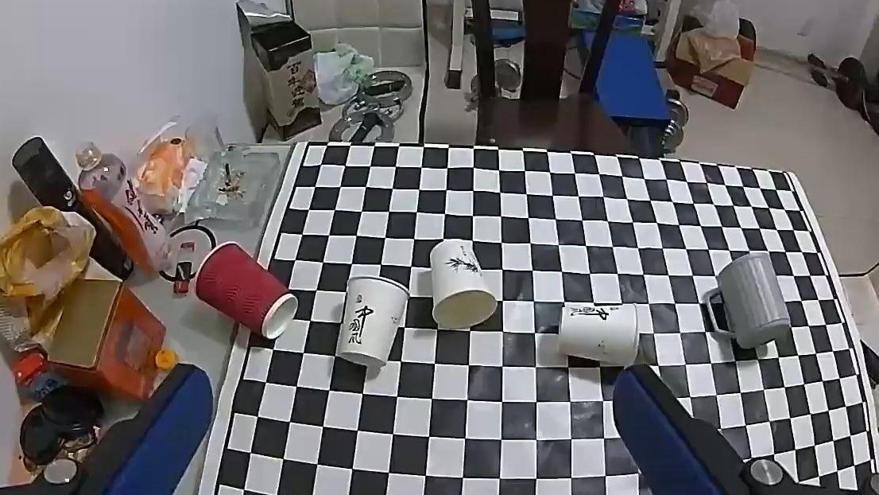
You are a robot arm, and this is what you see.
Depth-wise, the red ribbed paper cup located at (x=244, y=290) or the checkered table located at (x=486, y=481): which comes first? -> checkered table
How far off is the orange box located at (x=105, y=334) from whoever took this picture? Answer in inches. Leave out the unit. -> 17.5
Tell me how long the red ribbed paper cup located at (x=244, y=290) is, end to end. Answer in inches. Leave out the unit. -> 5.0
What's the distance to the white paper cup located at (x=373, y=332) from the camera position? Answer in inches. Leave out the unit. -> 20.0
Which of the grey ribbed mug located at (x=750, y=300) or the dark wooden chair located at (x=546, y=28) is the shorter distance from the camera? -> grey ribbed mug
